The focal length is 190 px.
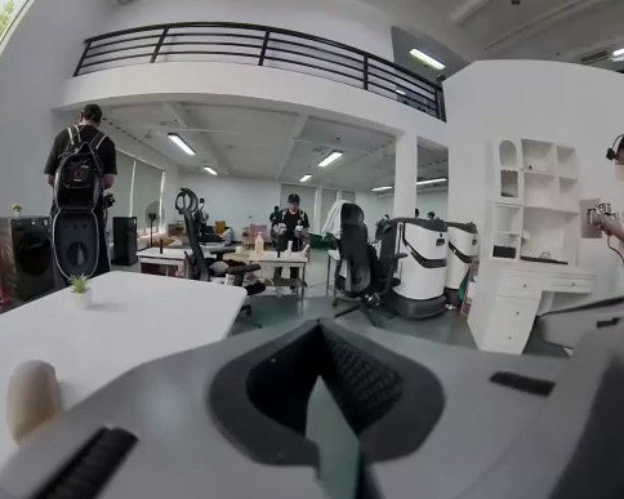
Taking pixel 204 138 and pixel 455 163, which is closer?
pixel 455 163

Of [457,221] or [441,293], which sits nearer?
[441,293]

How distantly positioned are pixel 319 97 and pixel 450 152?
2294 millimetres

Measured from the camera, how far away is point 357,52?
6.542 ft

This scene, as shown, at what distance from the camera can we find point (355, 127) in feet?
9.20

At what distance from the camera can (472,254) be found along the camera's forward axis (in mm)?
1972

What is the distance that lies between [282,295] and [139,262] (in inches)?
69.48

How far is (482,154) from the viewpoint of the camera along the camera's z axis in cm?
196.4

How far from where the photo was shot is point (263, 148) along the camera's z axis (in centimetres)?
399.6

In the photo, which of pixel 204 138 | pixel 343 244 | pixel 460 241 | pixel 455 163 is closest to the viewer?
pixel 343 244

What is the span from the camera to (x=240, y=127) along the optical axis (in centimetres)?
294.5

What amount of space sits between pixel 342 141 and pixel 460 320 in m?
3.53

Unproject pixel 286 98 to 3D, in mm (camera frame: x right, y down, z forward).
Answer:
(-303, -1739, 1850)

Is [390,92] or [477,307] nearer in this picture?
[477,307]

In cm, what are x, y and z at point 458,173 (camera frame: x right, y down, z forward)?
(227.3, -112.5, 242.7)

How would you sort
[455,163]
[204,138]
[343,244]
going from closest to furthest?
[343,244] → [455,163] → [204,138]

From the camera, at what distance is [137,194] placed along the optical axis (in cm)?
383.5

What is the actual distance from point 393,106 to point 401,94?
0.55 m

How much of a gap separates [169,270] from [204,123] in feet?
8.39

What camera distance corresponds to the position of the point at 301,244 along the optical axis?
2.76 metres

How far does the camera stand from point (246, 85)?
1.70 meters

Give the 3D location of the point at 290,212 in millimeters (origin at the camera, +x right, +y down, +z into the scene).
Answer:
(-314, -546, 2800)

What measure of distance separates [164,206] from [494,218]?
7.35 metres
